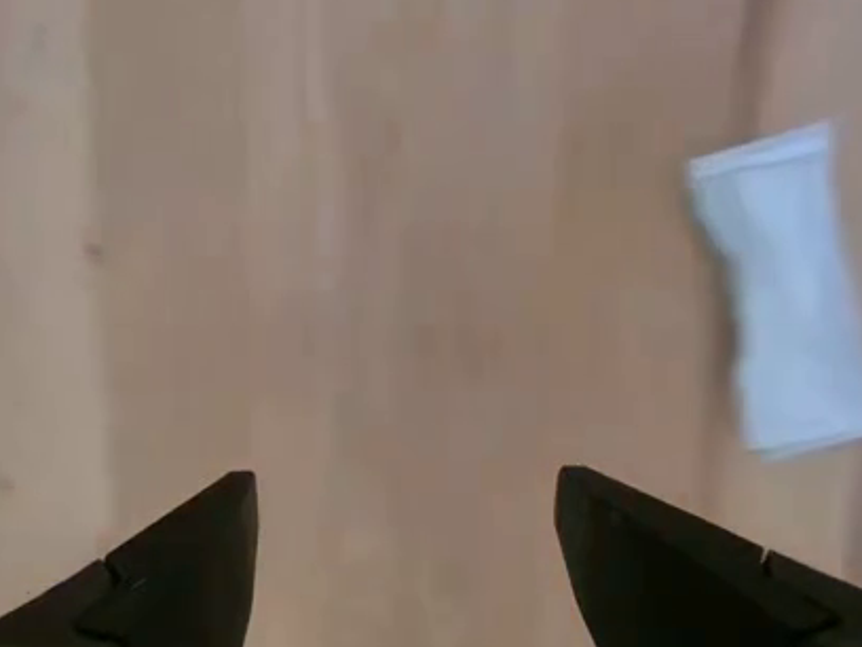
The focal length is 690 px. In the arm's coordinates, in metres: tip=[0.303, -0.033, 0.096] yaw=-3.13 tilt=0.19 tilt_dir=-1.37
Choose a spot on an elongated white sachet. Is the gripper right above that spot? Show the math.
Elongated white sachet: at (789, 292)
Going straight down, the gripper lands at: (386, 381)
Gap right in the picture ≈ 0.113 m
Gap up in the picture ≈ 0.028 m
Picture right, in the arm's axes = (cos(yaw), sin(yaw)) = (cos(-3.13), sin(-3.13)) = (-1.000, -0.012)
Picture up, in the arm's axes = (-sin(yaw), cos(yaw)) = (0.012, -1.000)
Move = gap right · picture right + gap up · picture up = 0.113 · (-1.000, -0.012) + 0.028 · (0.012, -1.000) = (-0.113, -0.029) m
Target = tip + move = (0.303, -0.033) + (-0.113, -0.029) = (0.190, -0.062) m
Distance to move = √((-0.113)² + (-0.029)²) = 0.117 m
Lined up (within 0.02 m)? 0.117 ≥ 0.02, so no
